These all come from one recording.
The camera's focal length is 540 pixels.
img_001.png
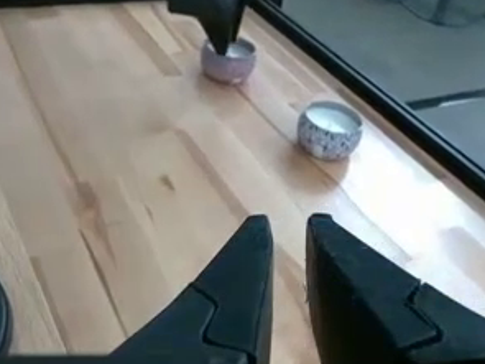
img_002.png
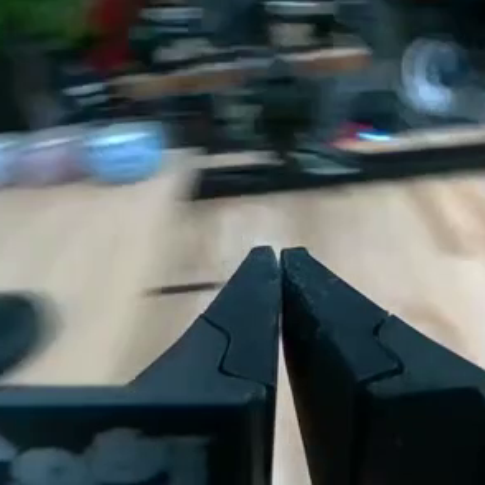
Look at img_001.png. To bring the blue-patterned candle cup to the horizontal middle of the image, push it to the left.
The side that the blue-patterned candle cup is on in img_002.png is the left.
